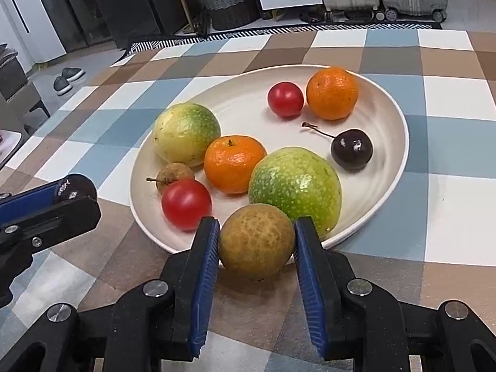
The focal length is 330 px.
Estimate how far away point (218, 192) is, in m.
0.248
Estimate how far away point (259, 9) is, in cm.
232.8
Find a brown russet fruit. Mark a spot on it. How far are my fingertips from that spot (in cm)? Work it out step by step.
Where the fingertips would meet: pixel (258, 237), depth ~ 12.9 cm
Brown russet fruit: pixel (256, 240), depth ~ 11.4 cm
Forward = object depth - fingertip depth = 11.4 - 12.9 = -1.5 cm
Right of the fingertips ~ -0.1 cm
Down from the fingertips ~ -0.3 cm
Straight-line distance = sqrt(forward**2 + right**2 + down**2) = sqrt((-1.5)**2 + (-0.1)**2 + (-0.3)**2) = 1.5 cm
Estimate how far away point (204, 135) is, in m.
0.251
